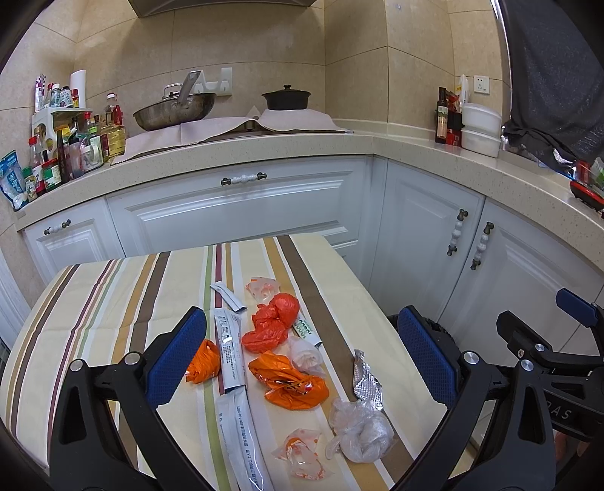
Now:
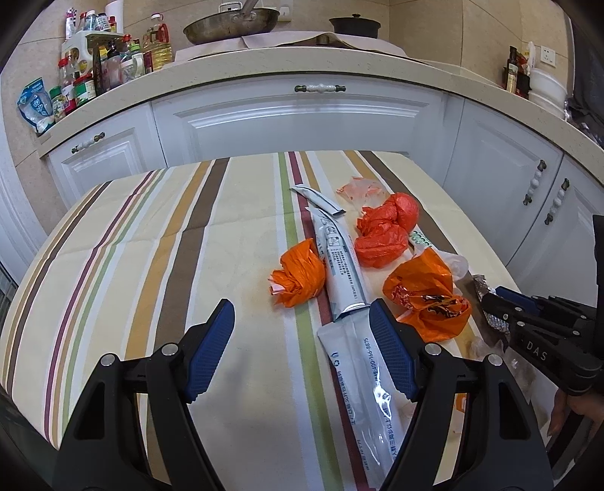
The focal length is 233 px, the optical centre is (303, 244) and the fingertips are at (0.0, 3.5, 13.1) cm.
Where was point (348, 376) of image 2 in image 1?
[225, 428]
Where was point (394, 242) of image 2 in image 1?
[268, 337]
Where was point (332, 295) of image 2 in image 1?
[222, 376]
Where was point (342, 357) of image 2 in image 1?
[224, 416]
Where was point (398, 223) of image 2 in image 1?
[279, 318]
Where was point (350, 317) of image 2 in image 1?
[234, 391]
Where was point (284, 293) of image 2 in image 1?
[189, 376]
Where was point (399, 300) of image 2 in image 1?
[263, 382]
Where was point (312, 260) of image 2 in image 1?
[205, 355]
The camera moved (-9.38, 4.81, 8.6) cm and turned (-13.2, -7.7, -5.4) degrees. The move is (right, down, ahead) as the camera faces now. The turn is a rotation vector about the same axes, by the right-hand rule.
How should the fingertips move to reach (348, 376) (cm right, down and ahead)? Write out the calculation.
Same point in image 1: (225, 428)
Lens distortion: too large to triangulate
Depth: about 12.7 cm
Right of the camera: about 2.8 cm
Down from the camera: about 8.3 cm
Offset = (right, down, depth) - fingertips = (2.8, 8.3, 12.7) - (0.0, 3.5, 13.1) = (2.8, 4.8, -0.4) cm
Between the fingers? no
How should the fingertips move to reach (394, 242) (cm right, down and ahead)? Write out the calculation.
Same point in image 1: (268, 337)
Lens distortion: too large to triangulate
Depth: about 19.9 cm
Right of the camera: about 8.3 cm
Down from the camera: about -0.2 cm
Offset = (right, down, depth) - fingertips = (8.3, -0.2, 19.9) - (0.0, 3.5, 13.1) = (8.3, -3.7, 6.8) cm
Between the fingers? no
